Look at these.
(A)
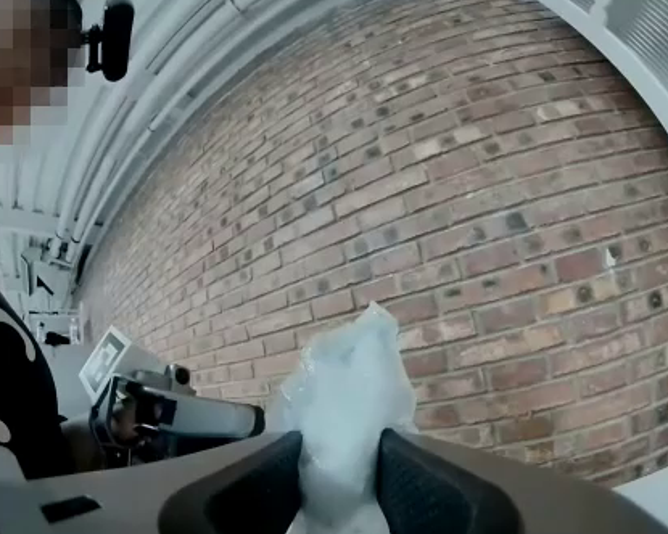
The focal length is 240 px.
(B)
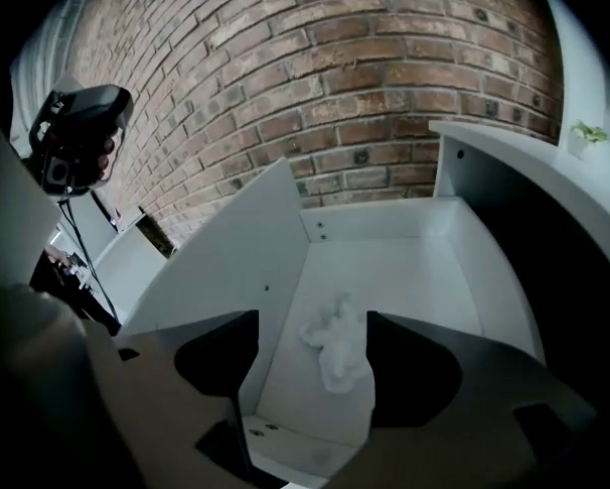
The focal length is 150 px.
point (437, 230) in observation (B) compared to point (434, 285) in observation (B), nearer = point (434, 285) in observation (B)
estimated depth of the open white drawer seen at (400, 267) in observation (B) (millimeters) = 233
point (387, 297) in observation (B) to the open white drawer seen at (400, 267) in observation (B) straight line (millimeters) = 62
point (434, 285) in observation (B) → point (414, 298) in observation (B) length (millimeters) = 41
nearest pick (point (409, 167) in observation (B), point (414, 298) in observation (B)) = point (414, 298) in observation (B)
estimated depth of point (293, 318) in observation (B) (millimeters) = 236
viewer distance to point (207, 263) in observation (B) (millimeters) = 126
